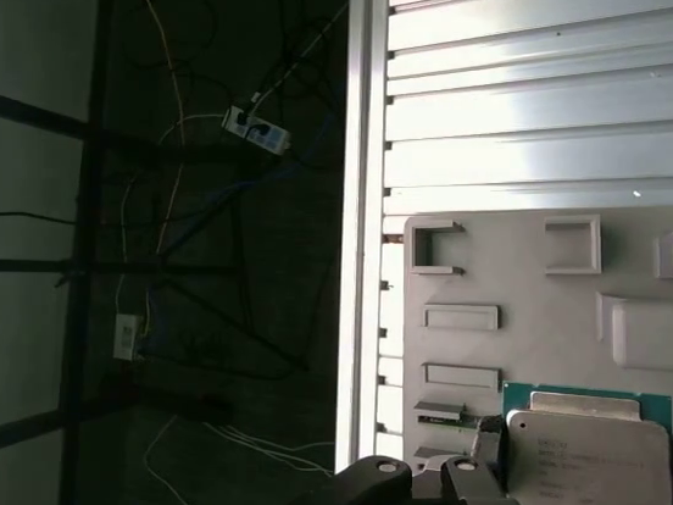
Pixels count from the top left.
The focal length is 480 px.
Relative to the camera, pixel (32, 465) sits at a depth of 126.4 cm.
Looking at the cpu seen at (596, 454) and pixel (583, 354), what sits nearer the lens is the cpu seen at (596, 454).
Pixel (112, 240) is at a depth of 141.9 cm.
Looking through the camera, pixel (244, 340) is about 122.4 cm away.
As the crow flies, pixel (583, 354) to the cpu seen at (596, 454) is 22.0 cm.
